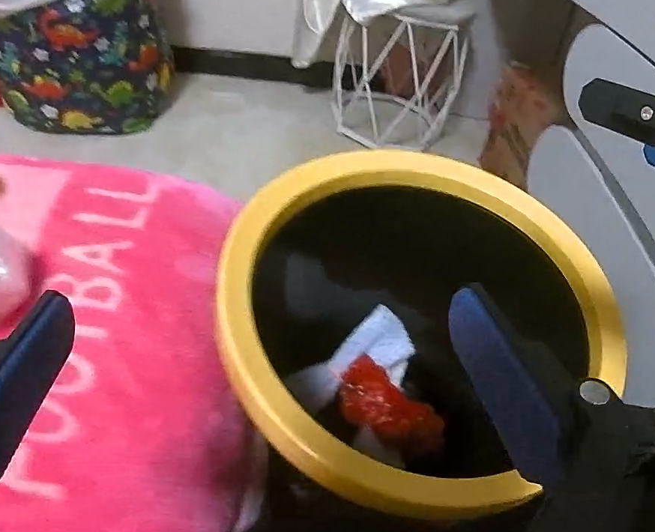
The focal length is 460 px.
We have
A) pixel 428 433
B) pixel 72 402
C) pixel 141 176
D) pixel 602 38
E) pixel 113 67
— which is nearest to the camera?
pixel 72 402

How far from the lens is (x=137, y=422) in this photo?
0.216 m

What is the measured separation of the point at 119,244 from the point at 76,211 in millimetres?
45

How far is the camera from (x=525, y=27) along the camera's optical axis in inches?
48.04

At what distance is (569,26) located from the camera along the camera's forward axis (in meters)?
1.188

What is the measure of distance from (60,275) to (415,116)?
4.144 feet

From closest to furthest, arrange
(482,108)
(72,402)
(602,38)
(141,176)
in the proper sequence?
(72,402), (141,176), (602,38), (482,108)

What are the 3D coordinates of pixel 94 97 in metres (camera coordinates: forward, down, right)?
(0.998, -0.410, -0.585)

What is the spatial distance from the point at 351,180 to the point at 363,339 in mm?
182

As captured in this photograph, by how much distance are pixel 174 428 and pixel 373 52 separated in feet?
3.935

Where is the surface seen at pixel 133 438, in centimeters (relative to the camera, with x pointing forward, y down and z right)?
(21.0, 9.3, -9.3)

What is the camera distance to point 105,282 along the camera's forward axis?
0.262 meters

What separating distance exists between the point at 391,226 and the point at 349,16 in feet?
3.076

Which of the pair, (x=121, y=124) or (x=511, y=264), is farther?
(x=121, y=124)

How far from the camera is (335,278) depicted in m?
0.400

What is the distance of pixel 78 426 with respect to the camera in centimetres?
20.2

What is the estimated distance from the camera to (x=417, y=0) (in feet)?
3.117

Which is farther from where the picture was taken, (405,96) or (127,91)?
(405,96)

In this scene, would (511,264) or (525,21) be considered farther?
(525,21)

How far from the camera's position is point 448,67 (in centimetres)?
115.2

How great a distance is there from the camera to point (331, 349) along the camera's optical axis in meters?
0.462

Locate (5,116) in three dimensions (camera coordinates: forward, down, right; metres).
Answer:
(1.100, -0.418, -0.974)

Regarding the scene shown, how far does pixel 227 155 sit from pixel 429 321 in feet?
2.891
